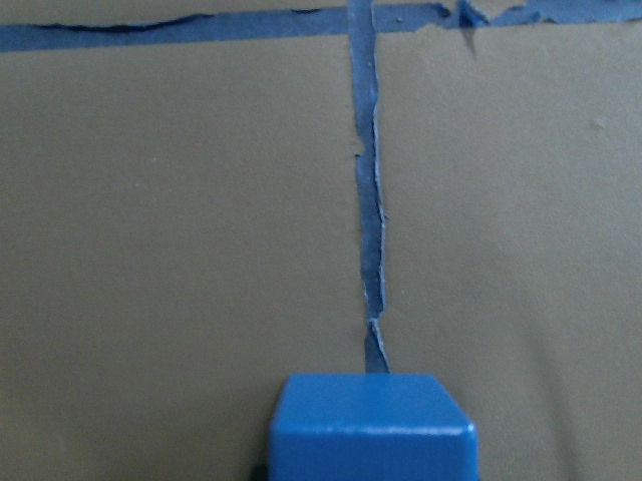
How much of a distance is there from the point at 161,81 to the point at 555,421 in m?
0.18

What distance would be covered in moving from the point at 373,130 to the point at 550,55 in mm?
68

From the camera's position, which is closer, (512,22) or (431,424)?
(431,424)

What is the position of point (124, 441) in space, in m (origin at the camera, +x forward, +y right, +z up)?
(0.158, -0.068, -0.069)

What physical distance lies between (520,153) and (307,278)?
0.09 metres

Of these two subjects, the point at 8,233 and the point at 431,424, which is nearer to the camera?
the point at 431,424

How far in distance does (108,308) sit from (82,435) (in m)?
0.04

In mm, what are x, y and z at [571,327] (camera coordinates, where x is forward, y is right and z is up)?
(159, 86, -30)

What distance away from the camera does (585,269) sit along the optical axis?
160mm

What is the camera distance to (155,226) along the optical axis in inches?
6.33

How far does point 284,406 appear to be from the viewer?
4.93 inches

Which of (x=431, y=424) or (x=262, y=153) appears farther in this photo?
(x=262, y=153)

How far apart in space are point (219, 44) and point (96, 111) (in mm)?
49

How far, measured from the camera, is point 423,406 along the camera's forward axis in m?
0.12

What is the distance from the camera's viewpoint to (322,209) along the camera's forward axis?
16.1 centimetres

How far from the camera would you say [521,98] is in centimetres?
16.2

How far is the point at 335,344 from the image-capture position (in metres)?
0.16

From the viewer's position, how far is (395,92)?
16.2 cm

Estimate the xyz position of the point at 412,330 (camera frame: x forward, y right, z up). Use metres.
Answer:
(0.159, 0.031, -0.031)

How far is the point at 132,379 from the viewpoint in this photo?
159 millimetres
